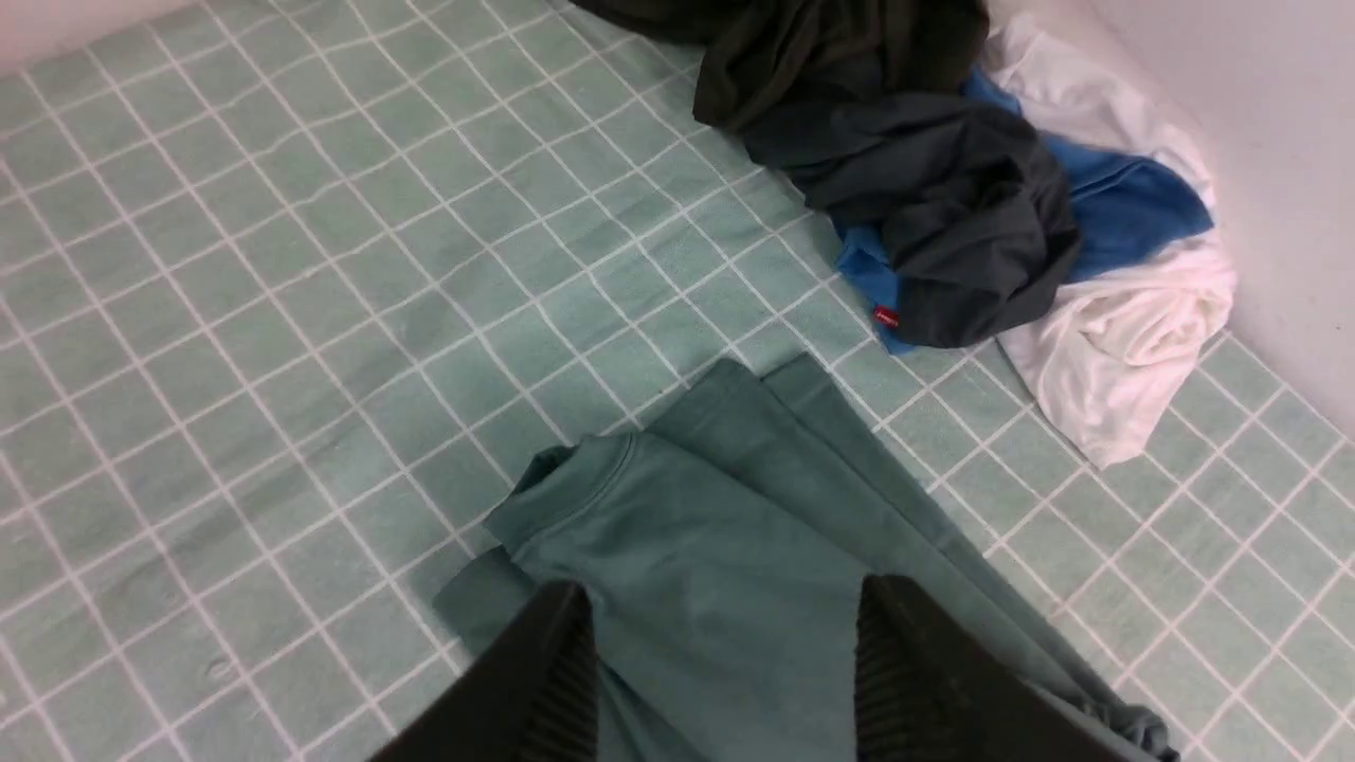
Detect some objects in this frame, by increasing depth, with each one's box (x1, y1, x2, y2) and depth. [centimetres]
dark green cloth: [436, 357, 1166, 760], 48.2 cm
black cloth: [741, 56, 1081, 347], 54.8 cm
blue cloth: [837, 70, 1213, 355], 59.1 cm
white cloth: [983, 15, 1236, 468], 59.9 cm

